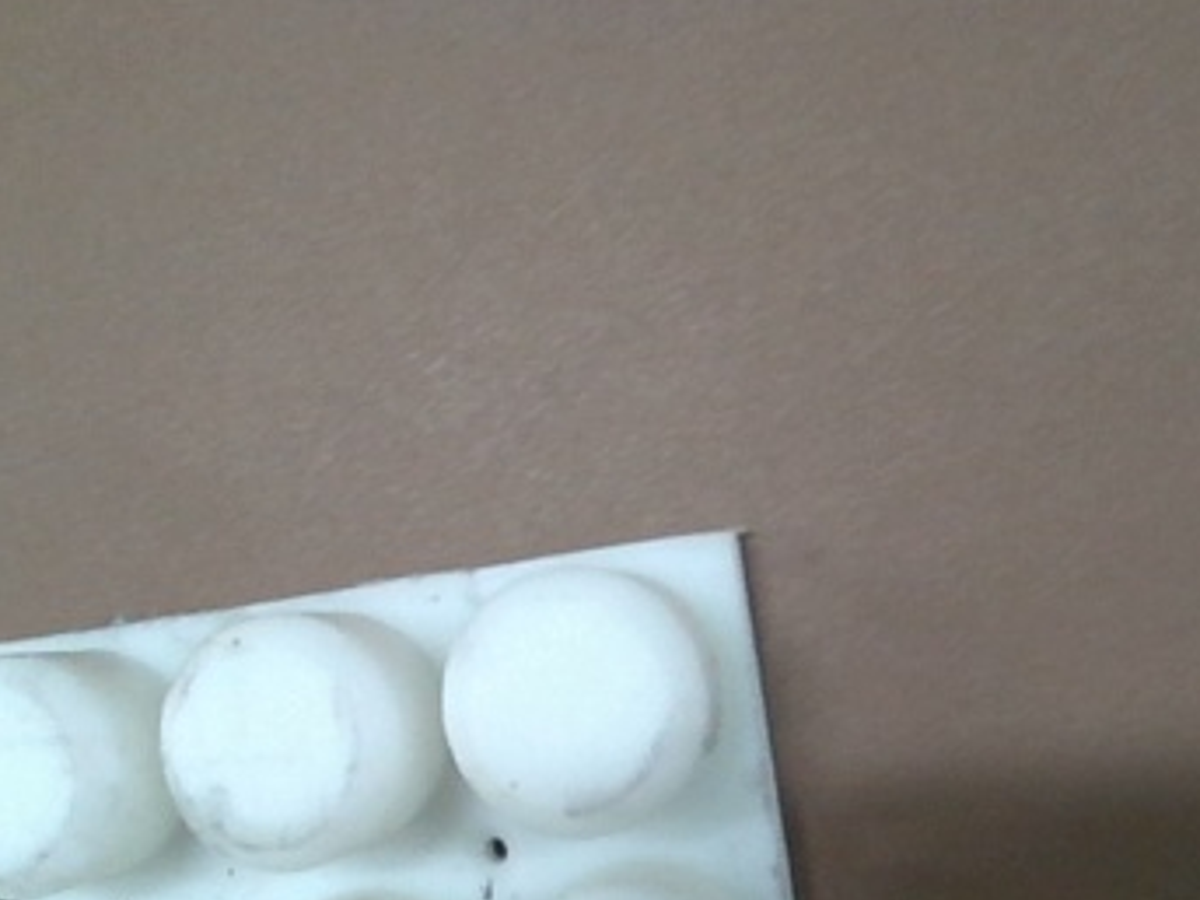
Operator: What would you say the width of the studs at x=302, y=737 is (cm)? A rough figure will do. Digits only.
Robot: 3
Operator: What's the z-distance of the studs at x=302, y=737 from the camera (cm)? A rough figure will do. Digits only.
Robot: 14
